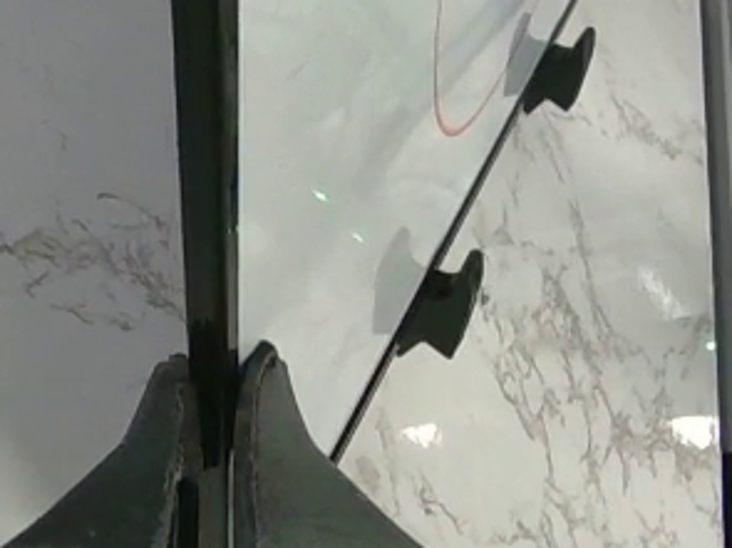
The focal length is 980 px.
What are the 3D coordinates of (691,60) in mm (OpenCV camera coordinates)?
(195, -130, 621)

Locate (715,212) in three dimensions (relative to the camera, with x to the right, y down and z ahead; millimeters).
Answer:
(204, -37, 606)

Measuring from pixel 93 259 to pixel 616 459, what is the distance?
273 millimetres

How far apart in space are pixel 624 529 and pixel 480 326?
12.2 cm

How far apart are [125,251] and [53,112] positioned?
0.116 ft

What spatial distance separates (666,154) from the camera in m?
0.545

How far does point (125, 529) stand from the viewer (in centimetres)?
8.3

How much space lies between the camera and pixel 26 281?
195 mm

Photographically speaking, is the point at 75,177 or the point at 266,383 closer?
the point at 266,383

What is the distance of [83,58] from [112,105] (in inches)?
0.51

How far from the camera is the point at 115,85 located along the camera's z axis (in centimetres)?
22.6

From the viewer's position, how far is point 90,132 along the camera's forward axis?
0.217 meters

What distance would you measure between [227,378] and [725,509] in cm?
46.3

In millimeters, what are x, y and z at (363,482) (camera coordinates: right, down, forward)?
(-1, 58, 274)

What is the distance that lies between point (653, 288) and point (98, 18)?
1.104 feet

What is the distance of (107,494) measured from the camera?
3.64 inches

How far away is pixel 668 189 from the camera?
21.15 inches

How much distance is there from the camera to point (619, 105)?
1.640ft

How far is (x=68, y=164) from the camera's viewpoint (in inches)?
8.26
